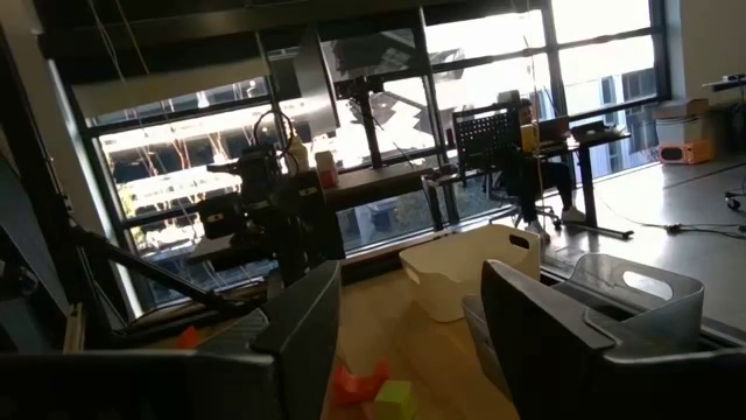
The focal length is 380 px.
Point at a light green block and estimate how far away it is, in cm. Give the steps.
Pixel: (394, 398)
Edge pixels: (375, 400), (413, 400)
Apparent size = 413 - 375 = 38 px
Physical size ~ 3.7 cm
Distance = focal length * physical size / apparent size = 380 * 3.7 / 38 = 37.0 cm
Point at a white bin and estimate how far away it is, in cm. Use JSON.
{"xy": [441, 263], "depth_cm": 66.4}
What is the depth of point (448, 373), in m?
0.427
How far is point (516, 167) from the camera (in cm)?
279.9
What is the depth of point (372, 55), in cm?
344.8
